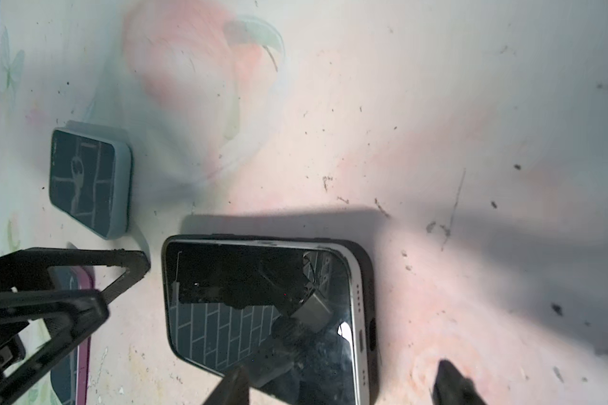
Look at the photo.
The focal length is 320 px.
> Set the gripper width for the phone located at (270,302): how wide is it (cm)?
approx. 7.0 centimetres
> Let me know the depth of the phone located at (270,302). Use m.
approx. 0.153 metres
